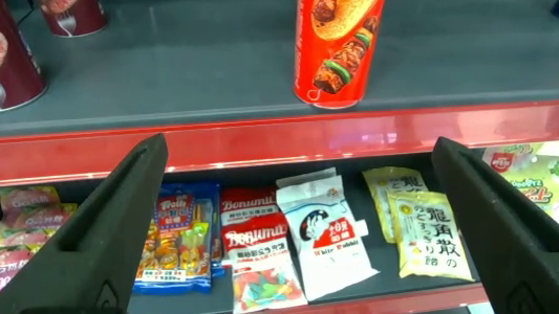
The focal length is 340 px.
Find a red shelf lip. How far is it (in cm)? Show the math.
Position in the image: (51, 157)
Opposite edges: (274, 119), (278, 162)
Size in pixels = √((278 - 274)² + (162 - 119)²) = 43 px
Actual size ≈ 3.8 cm
Depth = focal length × actual size / size in pixels = 340 × 3.8 / 43 = 30.0 cm
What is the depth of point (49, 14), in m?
0.397
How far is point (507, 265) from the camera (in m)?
0.087
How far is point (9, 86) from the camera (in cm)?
29.6
